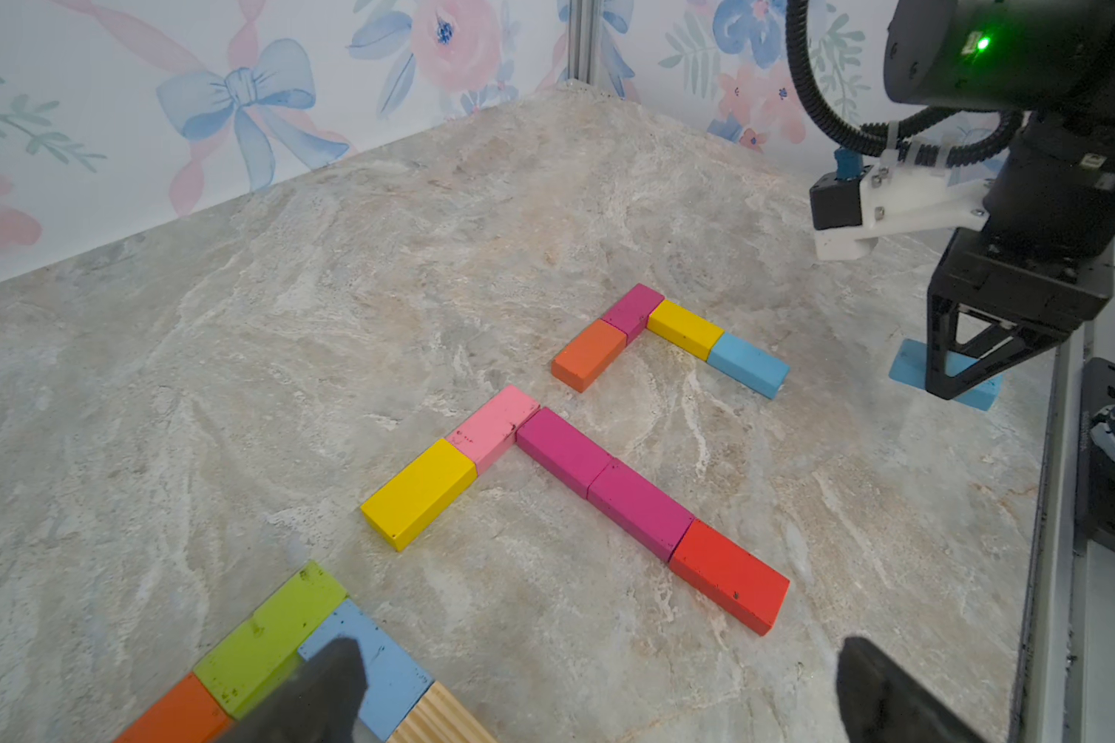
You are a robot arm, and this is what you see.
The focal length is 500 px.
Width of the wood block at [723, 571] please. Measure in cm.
The wood block at [723, 571]: about 3 centimeters.
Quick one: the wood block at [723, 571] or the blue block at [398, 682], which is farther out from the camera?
The wood block, it's more distant.
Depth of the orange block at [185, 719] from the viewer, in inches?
The camera is 8 inches from the orange block at [185, 719].
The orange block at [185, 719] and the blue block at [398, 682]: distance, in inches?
That's roughly 3 inches.
